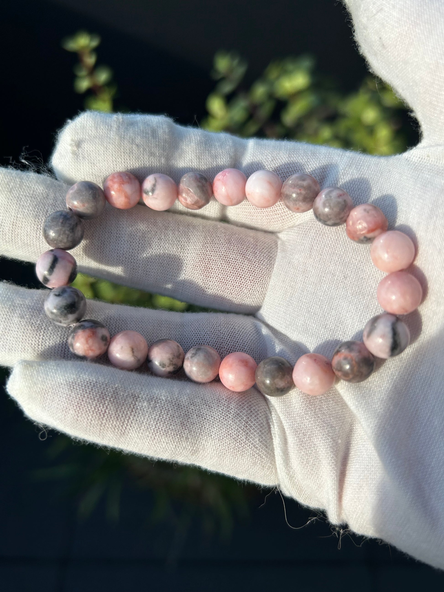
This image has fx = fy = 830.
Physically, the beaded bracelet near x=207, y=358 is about 7 cm in length.
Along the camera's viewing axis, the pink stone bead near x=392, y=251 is 15 cm out.
